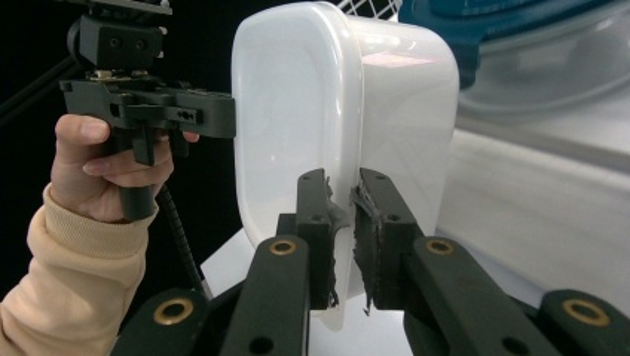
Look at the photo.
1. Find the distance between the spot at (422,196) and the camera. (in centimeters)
Maybe 16.2 centimeters.
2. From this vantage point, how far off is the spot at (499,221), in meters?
The camera is 0.354 meters from the spot at (499,221).
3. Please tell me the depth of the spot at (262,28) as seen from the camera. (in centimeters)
The spot at (262,28) sits about 16.1 centimeters away.
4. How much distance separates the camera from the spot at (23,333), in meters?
Estimated at 0.309 meters.
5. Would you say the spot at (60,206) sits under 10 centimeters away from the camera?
no
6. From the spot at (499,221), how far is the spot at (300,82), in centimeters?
31.6 centimeters or so.
